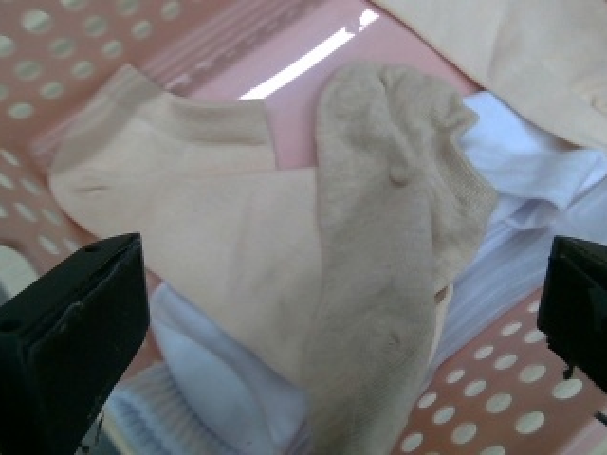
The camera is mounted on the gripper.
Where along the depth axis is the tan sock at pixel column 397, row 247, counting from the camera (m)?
Roughly 0.148 metres
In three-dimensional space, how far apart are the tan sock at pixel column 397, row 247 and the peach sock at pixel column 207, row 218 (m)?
Roughly 0.082 metres
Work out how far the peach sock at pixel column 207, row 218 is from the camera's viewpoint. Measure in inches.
Roughly 7.0 inches
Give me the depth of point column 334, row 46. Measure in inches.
Roughly 7.8 inches
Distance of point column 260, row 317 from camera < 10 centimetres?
No
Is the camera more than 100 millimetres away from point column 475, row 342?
Yes
